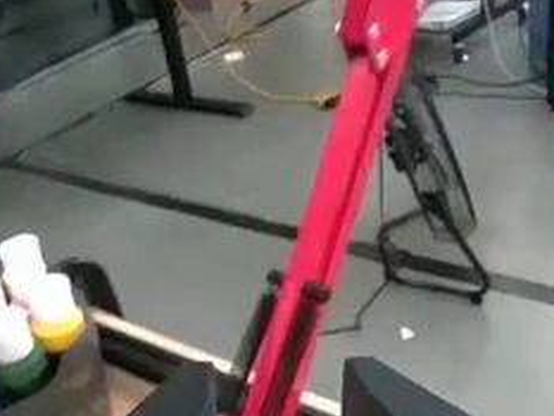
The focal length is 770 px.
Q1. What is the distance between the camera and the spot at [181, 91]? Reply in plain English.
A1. The camera sees the spot at [181, 91] at a depth of 335.9 cm.

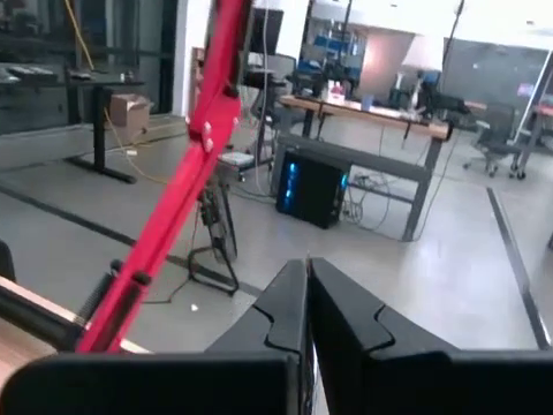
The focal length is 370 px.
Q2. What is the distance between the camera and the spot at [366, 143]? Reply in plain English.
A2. The camera sees the spot at [366, 143] at a depth of 314.9 cm.

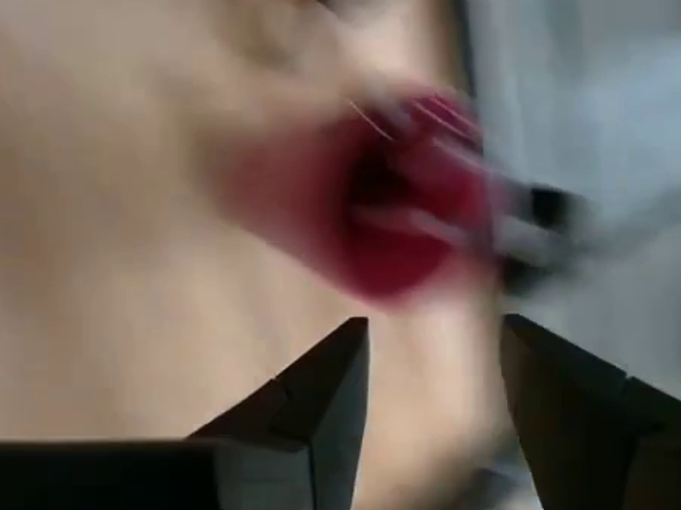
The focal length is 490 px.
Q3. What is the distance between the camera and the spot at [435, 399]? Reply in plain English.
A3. The camera sees the spot at [435, 399] at a depth of 35.6 cm.

